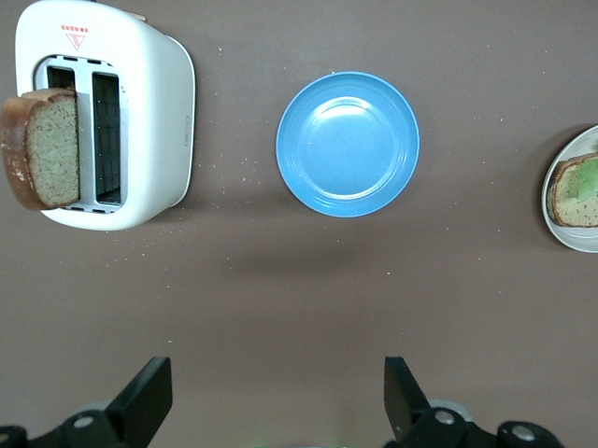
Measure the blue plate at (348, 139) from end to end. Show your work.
True size ≈ 19.7 cm
Edges: (348, 72), (348, 217)
Size in the image = 217 − 72 = 145 px
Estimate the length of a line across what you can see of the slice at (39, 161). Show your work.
True size ≈ 10.2 cm
Edges: (37, 91), (42, 209)
Size in the image = √((42 − 37)² + (209 − 91)²) = 118 px
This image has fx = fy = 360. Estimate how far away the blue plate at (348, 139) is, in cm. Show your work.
Depth = focal length × true size / size in the image = 360 × 19.7 / 145 = 48.9 cm
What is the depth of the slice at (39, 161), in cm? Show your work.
Depth = focal length × true size / size in the image = 360 × 10.2 / 118 = 31.1 cm
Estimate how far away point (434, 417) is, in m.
0.104
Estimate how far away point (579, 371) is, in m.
0.644
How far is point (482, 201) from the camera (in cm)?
55.2
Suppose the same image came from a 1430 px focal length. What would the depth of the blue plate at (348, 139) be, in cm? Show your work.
Depth = focal length × true size / size in the image = 1430 × 19.7 / 145 = 194.3 cm
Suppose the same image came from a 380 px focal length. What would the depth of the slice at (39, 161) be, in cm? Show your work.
Depth = focal length × true size / size in the image = 380 × 10.2 / 118 = 32.8 cm
